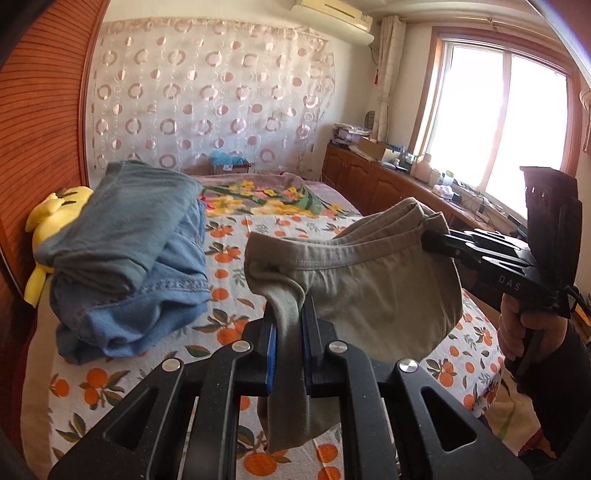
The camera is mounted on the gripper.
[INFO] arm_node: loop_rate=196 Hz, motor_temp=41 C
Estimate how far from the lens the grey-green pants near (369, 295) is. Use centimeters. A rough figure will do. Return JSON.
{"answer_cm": 14}
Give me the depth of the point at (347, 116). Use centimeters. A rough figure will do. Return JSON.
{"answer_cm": 205}
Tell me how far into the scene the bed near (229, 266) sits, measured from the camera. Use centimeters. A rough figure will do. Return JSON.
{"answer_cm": 32}
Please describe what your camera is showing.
A greyish-beige garment is being held up over a bed by grippers, with a stack of folded clothes to the left and a person's hand on a gripper at the right.
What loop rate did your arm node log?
196 Hz
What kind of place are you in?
I'm in a bedroom, facing a bed with a fruit-patterned cover.
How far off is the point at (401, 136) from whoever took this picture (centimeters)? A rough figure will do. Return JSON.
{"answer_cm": 179}
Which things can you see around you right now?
I can see folded clothes, a greyish-beige garment, a yellow plush toy, a bed, a wooden cabinet, a window, a patterned curtain and another hand-held gripper.
